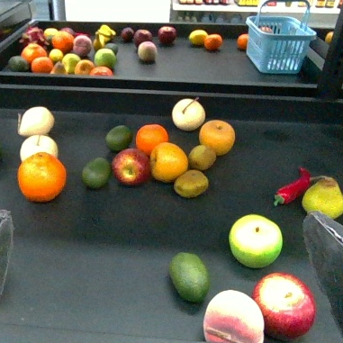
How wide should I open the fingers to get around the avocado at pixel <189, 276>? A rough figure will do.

6cm

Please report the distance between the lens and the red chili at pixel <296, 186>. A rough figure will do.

74cm

